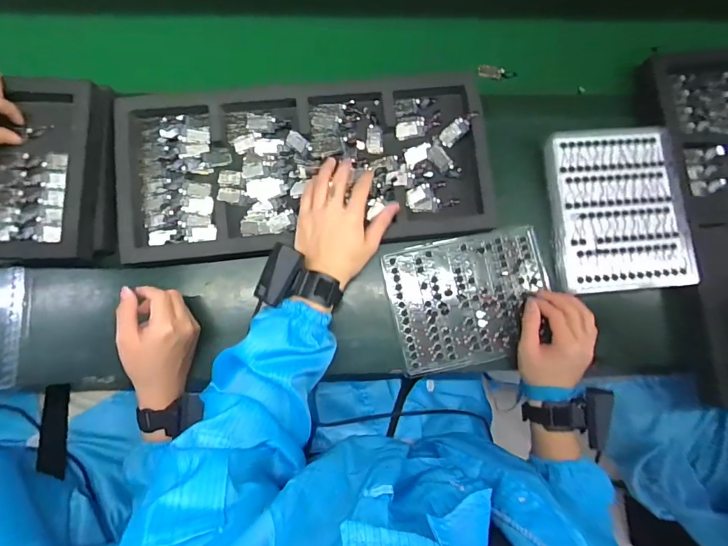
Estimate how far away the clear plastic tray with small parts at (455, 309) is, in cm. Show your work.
Endpoints: (392, 313), (549, 282)
Physical span ≈ 21.9 cm
Span in the image = √((549 - 392)² + (313 - 282)²) = 160 px
Focal length ≈ 390 px
Depth = focal length × physical span / span in the image = 390 × 21.9 / 160 = 53.4 cm
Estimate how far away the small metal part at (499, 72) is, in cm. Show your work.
Endpoints: (477, 70), (516, 75)
Physical span ≈ 6.1 cm
Span in the image = √((516 - 477)² + (75 - 70)²) = 39 px
Depth = focal length × physical span / span in the image = 390 × 6.1 / 39 = 61.0 cm
